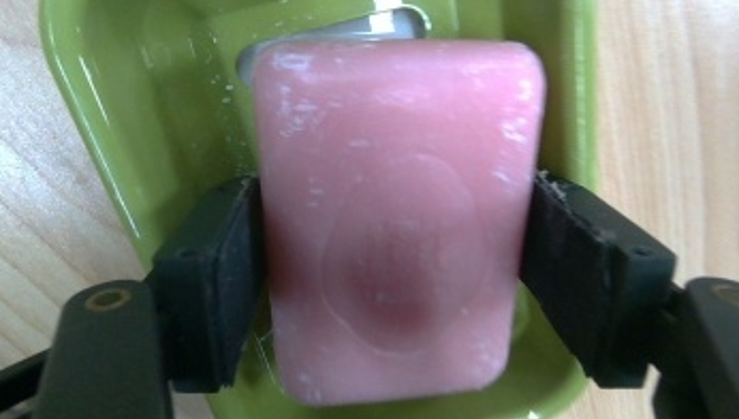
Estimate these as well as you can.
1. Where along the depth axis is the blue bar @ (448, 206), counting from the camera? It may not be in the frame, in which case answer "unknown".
unknown
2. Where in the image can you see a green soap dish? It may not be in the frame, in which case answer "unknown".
(95, 75)
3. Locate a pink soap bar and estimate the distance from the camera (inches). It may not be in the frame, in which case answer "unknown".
(398, 216), 3.1 inches
